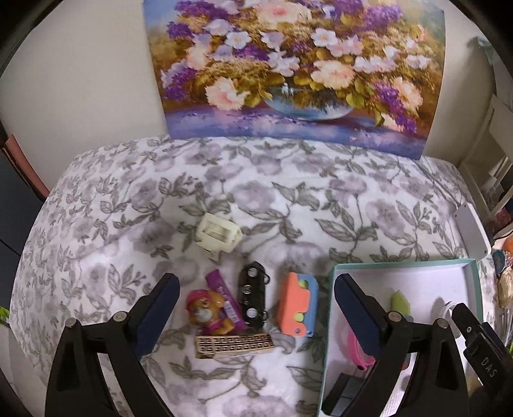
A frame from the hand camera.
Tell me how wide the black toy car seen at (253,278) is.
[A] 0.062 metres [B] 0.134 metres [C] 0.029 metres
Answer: C
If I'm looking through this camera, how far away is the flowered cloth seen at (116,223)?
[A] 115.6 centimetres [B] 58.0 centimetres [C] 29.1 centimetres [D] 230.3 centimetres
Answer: C
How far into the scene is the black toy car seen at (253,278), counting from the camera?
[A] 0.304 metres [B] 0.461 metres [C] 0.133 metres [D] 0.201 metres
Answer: D
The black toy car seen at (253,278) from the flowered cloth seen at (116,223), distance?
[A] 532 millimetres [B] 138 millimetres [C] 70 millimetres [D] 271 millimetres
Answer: D
